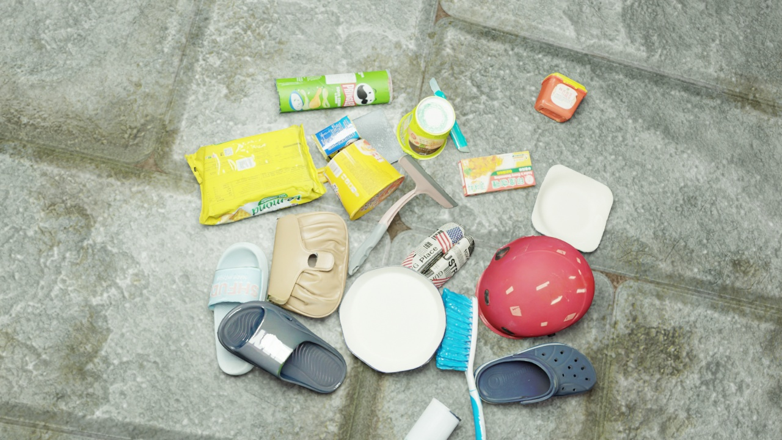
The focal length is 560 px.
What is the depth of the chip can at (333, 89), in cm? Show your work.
Opposite edges: (278, 96), (392, 86)
Physical size across the line of sight: about 23.6 cm
Apparent size = sqrt((392 - 278)^2 + (96 - 86)^2) = 114 px
Distance from the camera = focal length * physical size / apparent size = 560 * 23.6 / 114 = 115.9 cm
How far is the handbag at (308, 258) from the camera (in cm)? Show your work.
Opposite edges: (308, 212), (308, 316)
Physical size across the line of sight: about 19.9 cm
Apparent size = 316 - 212 = 104 px
Distance from the camera = focal length * physical size / apparent size = 560 * 19.9 / 104 = 107.2 cm
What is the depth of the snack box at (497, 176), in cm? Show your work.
Opposite edges: (460, 178), (532, 167)
Physical size across the line of sight: about 15.5 cm
Apparent size = sqrt((532 - 460)^2 + (178 - 167)^2) = 73 px
Distance from the camera = focal length * physical size / apparent size = 560 * 15.5 / 73 = 118.9 cm
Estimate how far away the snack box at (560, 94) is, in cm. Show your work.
Opposite edges: (541, 82), (580, 103)
Physical size across the line of sight: about 9.6 cm
Apparent size = sqrt((580 - 541)^2 + (103 - 82)^2) = 44 px
Distance from the camera = focal length * physical size / apparent size = 560 * 9.6 / 44 = 122.2 cm
